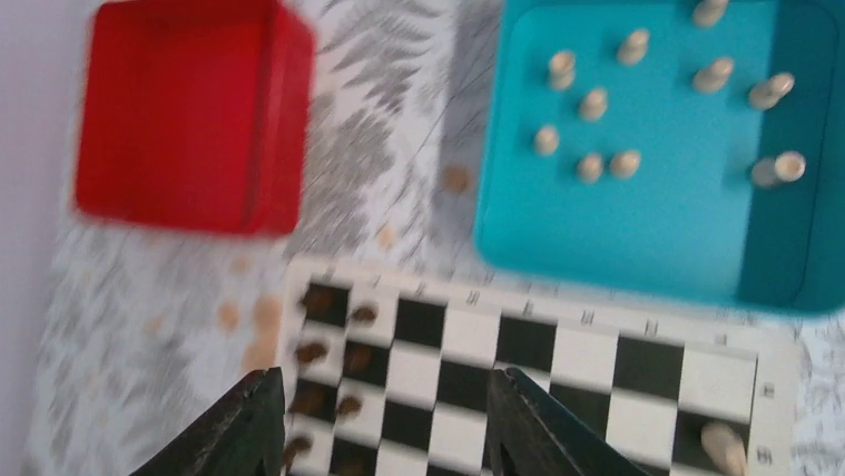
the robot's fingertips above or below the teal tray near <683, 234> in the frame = Below
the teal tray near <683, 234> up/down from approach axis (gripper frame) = Down: 62 mm
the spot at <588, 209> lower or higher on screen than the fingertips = Higher
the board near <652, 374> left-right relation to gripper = Right
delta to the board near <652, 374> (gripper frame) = Right: 169 mm, then down: 141 mm, then forward: 160 mm
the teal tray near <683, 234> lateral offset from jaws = Right: 186 mm
